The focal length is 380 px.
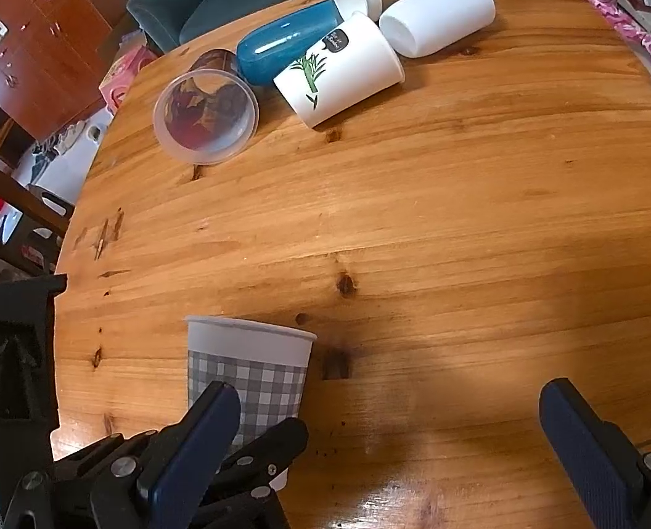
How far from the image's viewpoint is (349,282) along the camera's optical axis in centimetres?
22.8

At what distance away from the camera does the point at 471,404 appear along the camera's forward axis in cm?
17.4

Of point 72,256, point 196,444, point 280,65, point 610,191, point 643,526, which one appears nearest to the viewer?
point 643,526

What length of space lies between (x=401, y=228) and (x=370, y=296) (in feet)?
0.153

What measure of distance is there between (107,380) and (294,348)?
0.686ft

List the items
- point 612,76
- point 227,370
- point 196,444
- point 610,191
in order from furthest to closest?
1. point 612,76
2. point 610,191
3. point 227,370
4. point 196,444

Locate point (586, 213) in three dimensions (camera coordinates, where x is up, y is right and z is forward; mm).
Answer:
(33, 155, 189)

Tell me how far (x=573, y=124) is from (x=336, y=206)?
0.593 ft

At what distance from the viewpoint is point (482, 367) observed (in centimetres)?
17.9

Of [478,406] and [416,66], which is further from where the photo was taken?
[416,66]

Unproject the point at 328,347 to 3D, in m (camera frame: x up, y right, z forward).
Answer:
(-0.047, 0.001, 0.216)

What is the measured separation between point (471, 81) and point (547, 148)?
0.089 m

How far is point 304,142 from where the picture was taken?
0.960ft

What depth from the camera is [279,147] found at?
0.302 m

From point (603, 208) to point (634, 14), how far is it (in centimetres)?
158.0

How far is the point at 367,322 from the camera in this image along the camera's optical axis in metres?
0.214

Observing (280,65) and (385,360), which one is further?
(280,65)

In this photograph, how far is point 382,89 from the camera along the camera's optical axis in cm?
26.8

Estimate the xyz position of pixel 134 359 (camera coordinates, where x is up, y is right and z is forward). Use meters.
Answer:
(-0.073, -0.155, 0.271)

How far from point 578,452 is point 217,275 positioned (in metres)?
0.245

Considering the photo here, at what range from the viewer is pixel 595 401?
0.148m

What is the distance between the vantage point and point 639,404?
0.136m
